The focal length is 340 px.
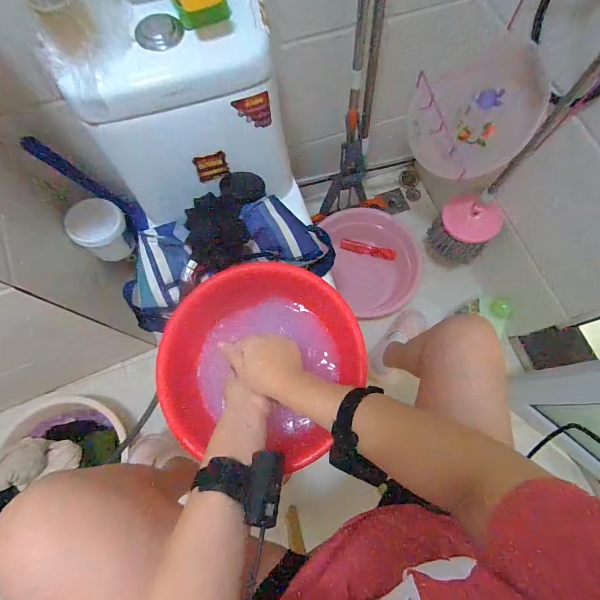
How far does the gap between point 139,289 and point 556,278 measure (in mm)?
984

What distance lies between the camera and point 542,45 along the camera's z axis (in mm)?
679

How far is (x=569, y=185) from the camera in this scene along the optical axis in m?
0.741

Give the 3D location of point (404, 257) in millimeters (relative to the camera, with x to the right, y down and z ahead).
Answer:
(343, -140, 1085)

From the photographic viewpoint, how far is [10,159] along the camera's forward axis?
2.082ft

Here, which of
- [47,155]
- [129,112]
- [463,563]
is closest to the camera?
[463,563]

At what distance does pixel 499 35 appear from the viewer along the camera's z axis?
2.496ft

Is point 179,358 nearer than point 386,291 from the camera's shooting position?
Yes

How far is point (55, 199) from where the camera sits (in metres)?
0.739

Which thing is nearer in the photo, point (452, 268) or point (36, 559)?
point (36, 559)

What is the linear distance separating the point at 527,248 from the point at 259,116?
78.2 centimetres

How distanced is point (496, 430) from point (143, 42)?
81.1 cm

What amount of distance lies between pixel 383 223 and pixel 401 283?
0.679 ft

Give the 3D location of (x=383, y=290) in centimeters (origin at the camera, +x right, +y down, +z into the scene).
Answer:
(29.1, -3.4, 114.8)

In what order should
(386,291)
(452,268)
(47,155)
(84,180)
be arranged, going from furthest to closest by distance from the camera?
(386,291) > (452,268) > (84,180) > (47,155)

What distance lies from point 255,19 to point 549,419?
1078 mm

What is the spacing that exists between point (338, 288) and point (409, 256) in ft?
0.905

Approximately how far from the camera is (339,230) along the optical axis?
115.6 centimetres

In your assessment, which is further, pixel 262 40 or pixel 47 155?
pixel 47 155

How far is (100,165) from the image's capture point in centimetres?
76.1

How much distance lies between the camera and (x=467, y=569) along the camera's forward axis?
240 millimetres

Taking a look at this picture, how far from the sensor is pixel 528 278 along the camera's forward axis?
2.896 feet

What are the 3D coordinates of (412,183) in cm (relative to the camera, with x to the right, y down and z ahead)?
(42.9, -44.1, 126.0)
